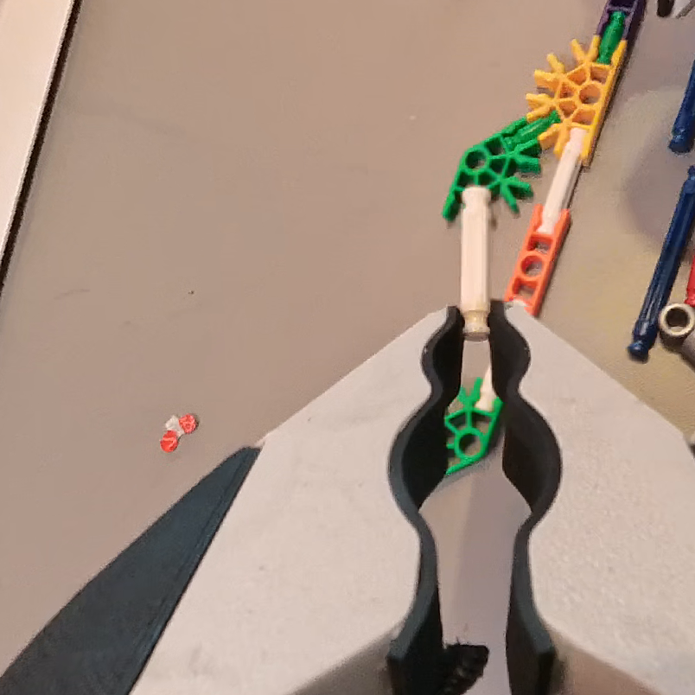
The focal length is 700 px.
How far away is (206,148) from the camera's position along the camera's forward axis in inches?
10.18

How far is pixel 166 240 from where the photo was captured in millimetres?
256

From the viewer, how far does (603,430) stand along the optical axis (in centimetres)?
9.2

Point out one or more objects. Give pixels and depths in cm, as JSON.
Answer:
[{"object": "short white rod", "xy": [475, 249], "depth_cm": 14.4}, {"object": "grey counter", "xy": [233, 94], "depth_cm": 25.9}]

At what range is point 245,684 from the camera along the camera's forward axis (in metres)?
0.067

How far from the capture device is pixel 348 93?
240mm

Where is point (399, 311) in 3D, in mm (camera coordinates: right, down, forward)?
(18, -10, 214)

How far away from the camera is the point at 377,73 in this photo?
9.32 inches

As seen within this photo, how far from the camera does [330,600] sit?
0.241 feet

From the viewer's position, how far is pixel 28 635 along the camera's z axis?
242 millimetres
